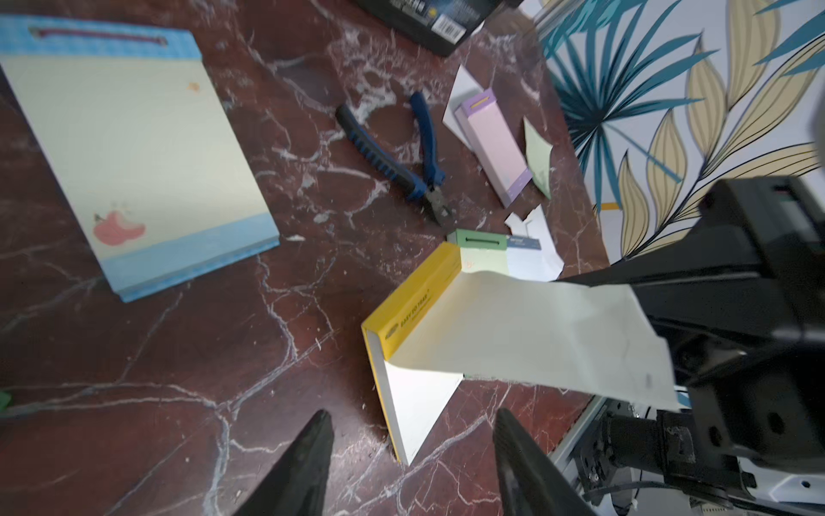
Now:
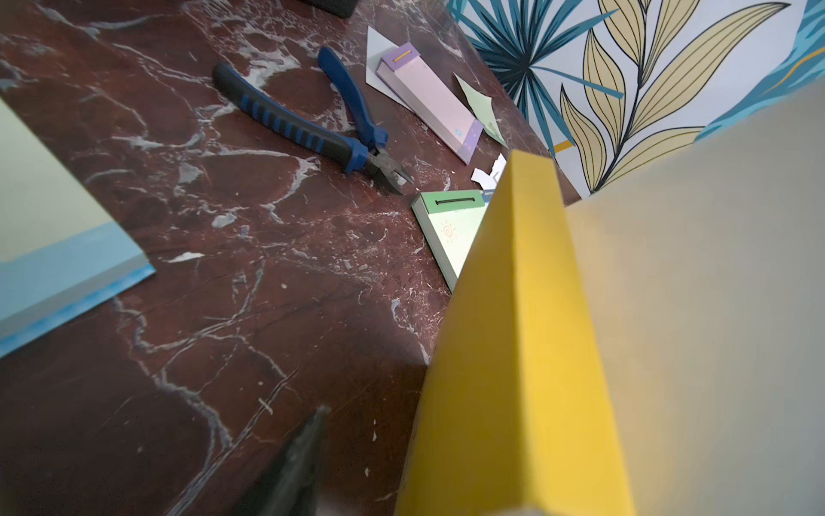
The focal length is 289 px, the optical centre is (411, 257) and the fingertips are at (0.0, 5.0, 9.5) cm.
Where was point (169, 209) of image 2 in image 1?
[292, 204]
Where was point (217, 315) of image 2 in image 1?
[304, 280]
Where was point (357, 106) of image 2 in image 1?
[429, 146]
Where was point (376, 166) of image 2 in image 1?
[429, 200]
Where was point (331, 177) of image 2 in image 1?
[394, 199]
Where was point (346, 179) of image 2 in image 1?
[404, 203]
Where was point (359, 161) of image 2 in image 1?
[418, 193]
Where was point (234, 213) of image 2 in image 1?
[327, 215]
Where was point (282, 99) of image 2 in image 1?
[376, 130]
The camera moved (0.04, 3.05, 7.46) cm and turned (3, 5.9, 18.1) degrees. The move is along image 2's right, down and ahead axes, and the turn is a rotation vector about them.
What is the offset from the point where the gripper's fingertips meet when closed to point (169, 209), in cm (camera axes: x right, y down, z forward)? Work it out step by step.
In image 1: (292, 204)
Lens distortion: small
With the camera's turn undone = (292, 204) rotated by (-3, -5.9, -18.1) degrees = (248, 263)
Parallax in x = 248 − 169 = 79 px
Pixels from centre = 248 − 411 = -163 px
Depth = (focal length × move right − pixels from centre × move ahead) / parallax = (289 × 0.04 − (-163) × 7.46) / 79 = (11.56 − (-1215.98)) / 79 = 1227.54 / 79 = 15.5 cm
Right of the camera ≈ -12.9 cm
Down from the camera ≈ -2.4 cm
From the fingertips = (right, down, depth) − fingertips = (-12.9, -2.4, 15.5) − (0.0, 5.0, 9.5) = (-12.9, -7.4, 6.0) cm
Would the fingertips close on that exact spot? no
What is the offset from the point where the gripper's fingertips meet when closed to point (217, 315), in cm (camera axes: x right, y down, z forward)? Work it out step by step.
In image 1: (304, 280)
Lens distortion: small
With the camera's turn undone = (304, 280) rotated by (-3, -5.9, -18.1) degrees = (284, 335)
Parallax in x = 284 − 217 = 67 px
Pixels from centre = 284 − 411 = -127 px
Depth = (focal length × move right − pixels from centre × move ahead) / parallax = (289 × 0.04 − (-127) × 7.46) / 67 = (11.56 − (-947.42)) / 67 = 958.98 / 67 = 14.3 cm
Right of the camera ≈ -9.6 cm
Down from the camera ≈ 2.7 cm
From the fingertips = (right, down, depth) − fingertips = (-9.6, 2.7, 14.3) − (0.0, 5.0, 9.5) = (-9.6, -2.3, 4.8) cm
Would the fingertips close on that exact spot? no
